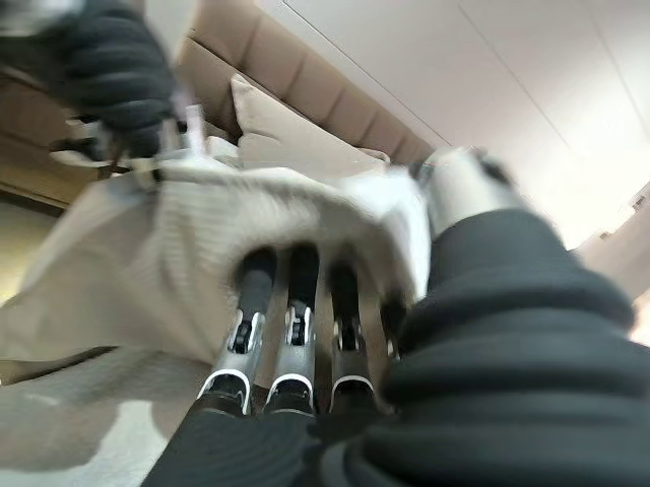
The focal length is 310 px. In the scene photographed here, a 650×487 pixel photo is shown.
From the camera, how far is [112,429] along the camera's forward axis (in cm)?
26.0

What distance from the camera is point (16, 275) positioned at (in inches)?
28.58

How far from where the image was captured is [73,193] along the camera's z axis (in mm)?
885

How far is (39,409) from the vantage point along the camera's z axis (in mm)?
277

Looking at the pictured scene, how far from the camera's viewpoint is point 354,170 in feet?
4.031

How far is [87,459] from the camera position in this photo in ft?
0.802

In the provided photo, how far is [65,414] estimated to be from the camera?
27.0cm
